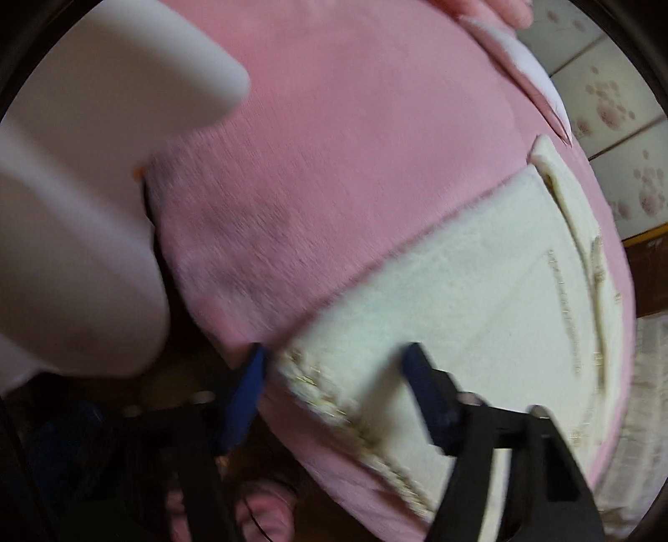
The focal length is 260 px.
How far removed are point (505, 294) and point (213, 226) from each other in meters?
0.191

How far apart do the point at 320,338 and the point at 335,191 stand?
0.078 metres

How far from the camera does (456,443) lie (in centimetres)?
6.2

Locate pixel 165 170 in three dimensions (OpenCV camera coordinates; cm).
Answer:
(-9.0, -6.2, 10.8)

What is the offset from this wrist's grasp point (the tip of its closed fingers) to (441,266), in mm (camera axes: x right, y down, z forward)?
(64, -45, 11)

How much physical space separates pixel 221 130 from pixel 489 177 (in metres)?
0.217

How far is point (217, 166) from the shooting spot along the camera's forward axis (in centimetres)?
11.8

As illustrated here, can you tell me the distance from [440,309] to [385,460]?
3.38 inches

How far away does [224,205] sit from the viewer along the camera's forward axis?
0.117 metres

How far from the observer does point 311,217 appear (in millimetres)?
130

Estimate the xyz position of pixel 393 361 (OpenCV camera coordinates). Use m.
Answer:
(0.030, 0.037, 0.118)

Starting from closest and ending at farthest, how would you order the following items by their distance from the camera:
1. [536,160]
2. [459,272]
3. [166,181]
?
[166,181] < [459,272] < [536,160]

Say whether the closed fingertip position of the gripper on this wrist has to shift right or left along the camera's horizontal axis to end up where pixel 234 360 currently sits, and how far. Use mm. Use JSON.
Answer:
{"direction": "left", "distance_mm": 46}

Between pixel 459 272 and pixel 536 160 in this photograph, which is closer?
pixel 459 272

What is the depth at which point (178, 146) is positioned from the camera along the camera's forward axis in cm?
10.8

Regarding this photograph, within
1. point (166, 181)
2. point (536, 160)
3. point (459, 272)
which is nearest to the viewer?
point (166, 181)

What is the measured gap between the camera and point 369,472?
10.5cm

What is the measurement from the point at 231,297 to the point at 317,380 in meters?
0.055

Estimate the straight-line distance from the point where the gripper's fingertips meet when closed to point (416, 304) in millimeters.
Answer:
51

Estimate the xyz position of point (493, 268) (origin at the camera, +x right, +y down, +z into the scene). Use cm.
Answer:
(11.3, -1.1, 15.5)

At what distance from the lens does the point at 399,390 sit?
0.376ft

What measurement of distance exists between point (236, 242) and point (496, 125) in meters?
0.332

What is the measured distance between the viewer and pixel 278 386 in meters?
0.108

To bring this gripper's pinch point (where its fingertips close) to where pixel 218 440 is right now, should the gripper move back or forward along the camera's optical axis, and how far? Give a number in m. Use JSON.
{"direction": "back", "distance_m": 0.072}

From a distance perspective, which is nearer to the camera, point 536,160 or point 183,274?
point 183,274

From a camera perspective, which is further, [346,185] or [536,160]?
[536,160]

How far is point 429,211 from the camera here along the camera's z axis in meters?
0.152
